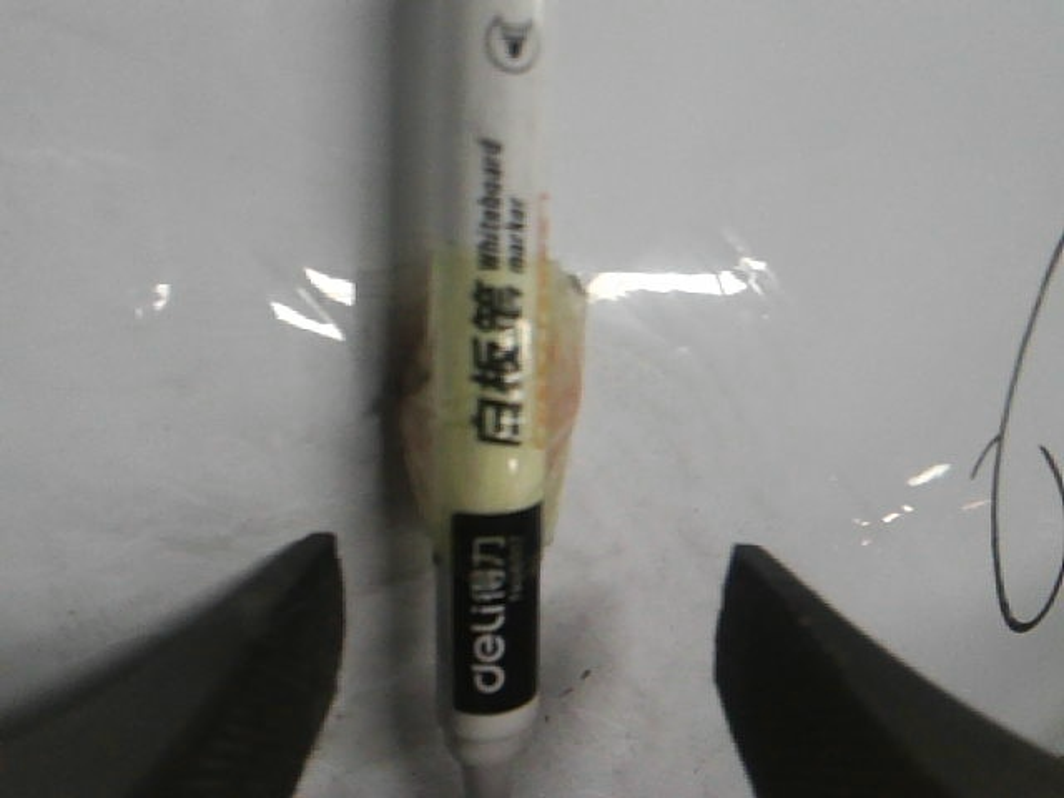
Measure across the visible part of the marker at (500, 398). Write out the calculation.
Real size ~ 1.5 cm
Edge pixels: (433, 398), (544, 398)
Size in pixels = 544 - 433 = 111 px
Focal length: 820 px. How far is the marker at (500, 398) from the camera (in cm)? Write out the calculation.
Depth = focal length * real size / size in pixels = 820 * 1.5 / 111 = 11.1 cm
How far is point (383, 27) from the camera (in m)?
0.115
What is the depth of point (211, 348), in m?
0.112
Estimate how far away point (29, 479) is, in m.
0.105
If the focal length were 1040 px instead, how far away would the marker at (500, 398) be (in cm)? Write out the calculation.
Depth = focal length * real size / size in pixels = 1040 * 1.5 / 111 = 14.1 cm
